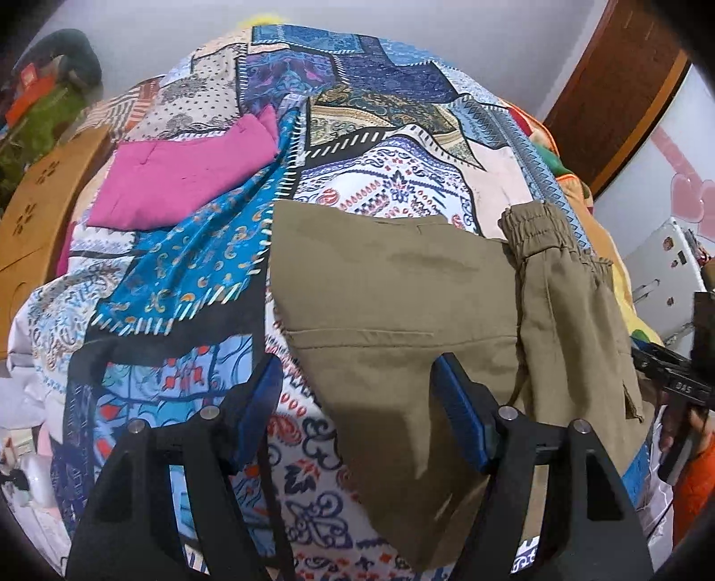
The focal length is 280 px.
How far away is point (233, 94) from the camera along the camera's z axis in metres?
0.37

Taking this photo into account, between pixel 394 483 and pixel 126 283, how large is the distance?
257 millimetres

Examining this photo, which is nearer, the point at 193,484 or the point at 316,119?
the point at 193,484

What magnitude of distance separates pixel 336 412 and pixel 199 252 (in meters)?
0.17

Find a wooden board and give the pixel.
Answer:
(40,214)

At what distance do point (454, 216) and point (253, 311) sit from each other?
0.16 m

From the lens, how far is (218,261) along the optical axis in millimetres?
176

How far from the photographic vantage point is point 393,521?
8.3 cm

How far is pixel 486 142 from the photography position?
13.76 inches

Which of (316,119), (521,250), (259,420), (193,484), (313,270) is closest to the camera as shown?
(193,484)

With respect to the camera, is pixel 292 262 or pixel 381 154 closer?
pixel 292 262

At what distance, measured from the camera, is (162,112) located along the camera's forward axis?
297 mm

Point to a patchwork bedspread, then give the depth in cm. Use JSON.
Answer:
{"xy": [192, 277], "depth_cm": 18.4}

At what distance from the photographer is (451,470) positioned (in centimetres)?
8.7

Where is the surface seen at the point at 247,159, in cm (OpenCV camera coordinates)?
(-11.4, -13.1, 24.2)

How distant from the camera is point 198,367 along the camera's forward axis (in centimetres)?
12.7

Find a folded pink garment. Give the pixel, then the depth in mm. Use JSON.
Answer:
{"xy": [178, 178], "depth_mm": 248}

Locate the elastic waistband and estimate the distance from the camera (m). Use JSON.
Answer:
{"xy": [536, 233], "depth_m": 0.149}

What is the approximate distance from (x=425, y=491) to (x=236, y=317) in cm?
12.2

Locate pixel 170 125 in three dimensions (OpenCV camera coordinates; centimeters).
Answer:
(-29.6, -25.5, 29.7)

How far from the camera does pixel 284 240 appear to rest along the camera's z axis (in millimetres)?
130
